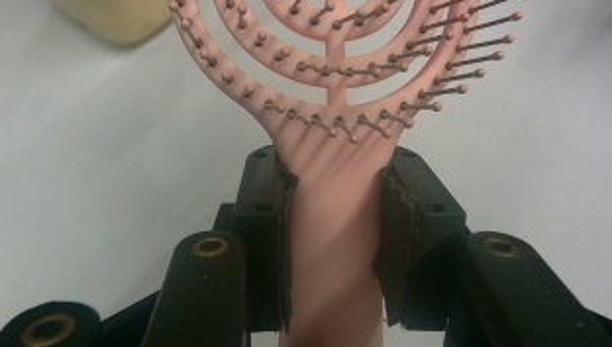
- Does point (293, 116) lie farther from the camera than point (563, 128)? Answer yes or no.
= No.
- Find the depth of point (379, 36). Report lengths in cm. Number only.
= 26.0
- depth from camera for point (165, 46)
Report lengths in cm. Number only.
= 25.3
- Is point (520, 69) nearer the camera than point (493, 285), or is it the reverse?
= point (493, 285)
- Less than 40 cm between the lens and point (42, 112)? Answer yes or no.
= Yes.
